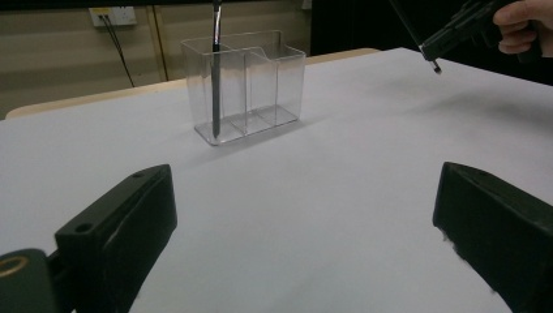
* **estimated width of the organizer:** 0.13 m
